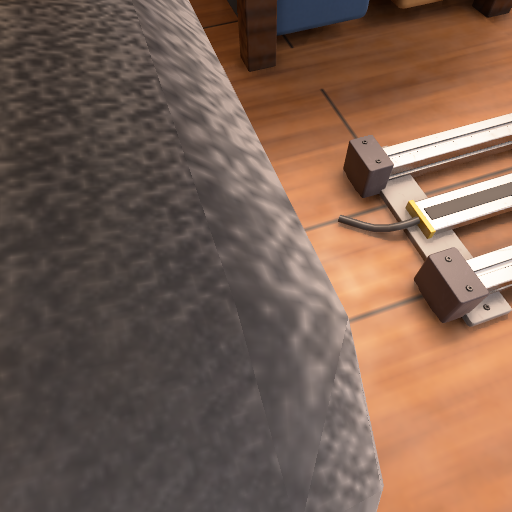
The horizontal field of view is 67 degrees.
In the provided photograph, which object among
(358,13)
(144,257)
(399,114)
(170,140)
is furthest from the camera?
(358,13)

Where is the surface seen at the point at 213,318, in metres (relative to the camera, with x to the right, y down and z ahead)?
(-0.012, 0.017, 0.108)

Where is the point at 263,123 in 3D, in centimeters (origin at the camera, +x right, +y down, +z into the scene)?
(1.4, -23.9, 69.8)

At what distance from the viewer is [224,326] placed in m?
0.108

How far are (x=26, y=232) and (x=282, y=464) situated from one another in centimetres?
9.5

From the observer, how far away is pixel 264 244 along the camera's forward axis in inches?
5.66

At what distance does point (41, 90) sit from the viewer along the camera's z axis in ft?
0.484

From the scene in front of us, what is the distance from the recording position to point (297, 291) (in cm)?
13.9

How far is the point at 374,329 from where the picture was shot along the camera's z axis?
0.486 m

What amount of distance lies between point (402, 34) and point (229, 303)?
0.939 metres

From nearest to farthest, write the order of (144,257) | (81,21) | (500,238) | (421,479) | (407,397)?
(144,257)
(81,21)
(421,479)
(407,397)
(500,238)

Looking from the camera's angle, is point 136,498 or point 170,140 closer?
point 136,498

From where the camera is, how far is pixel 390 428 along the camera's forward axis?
42.5 centimetres

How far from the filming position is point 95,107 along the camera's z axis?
149 millimetres

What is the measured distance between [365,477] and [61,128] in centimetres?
15.6

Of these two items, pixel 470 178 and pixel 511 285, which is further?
pixel 470 178

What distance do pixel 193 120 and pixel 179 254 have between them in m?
0.078

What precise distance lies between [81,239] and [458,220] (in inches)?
21.39

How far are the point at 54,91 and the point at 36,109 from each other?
13mm

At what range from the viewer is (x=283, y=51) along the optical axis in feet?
2.683

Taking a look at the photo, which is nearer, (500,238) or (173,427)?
(173,427)

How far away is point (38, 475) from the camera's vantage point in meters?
0.083

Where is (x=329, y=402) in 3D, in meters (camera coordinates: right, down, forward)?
(0.024, 0.047, 0.124)
